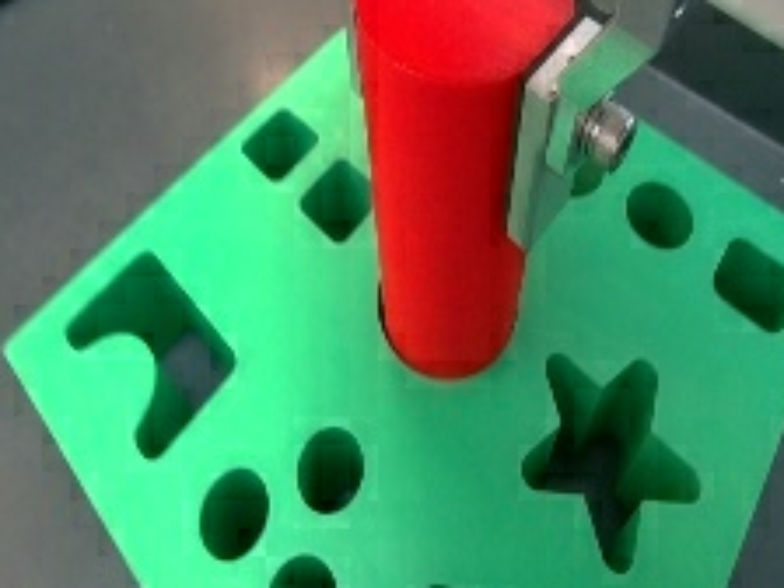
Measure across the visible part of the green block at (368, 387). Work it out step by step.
Real size ≈ 24.6 cm
Endpoints: (76, 282), (747, 525)
Size in pixels = √((747 − 76)² + (525 − 282)²) = 714 px
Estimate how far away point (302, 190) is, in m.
0.230
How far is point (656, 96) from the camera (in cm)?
31.7
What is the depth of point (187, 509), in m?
0.172
